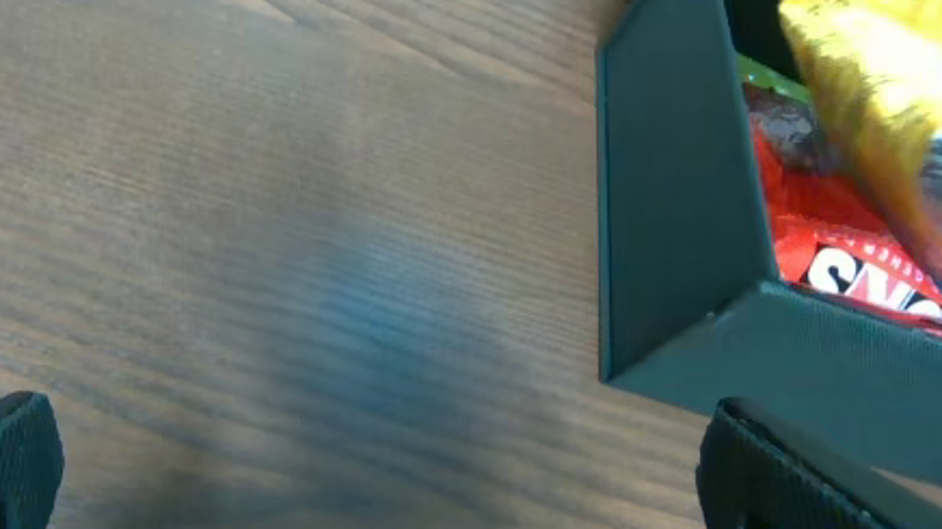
With respect to the image's vertical axis, is the yellow packet near (899,9) displaced down or up from the box near (919,404)? up
Would the fingertips undershoot the level of the box near (919,404) were the gripper moved 6.3 cm forward along its axis? True or false? True.
left or right: the yellow packet near (899,9) position relative to gripper in the image? right
Quick question: does the box near (919,404) need to move left to line up with the motionless gripper? True or false? True.
Is a 10 cm forward movement of the gripper going to undershoot the yellow packet near (899,9) with the fingertips? True or false? True.
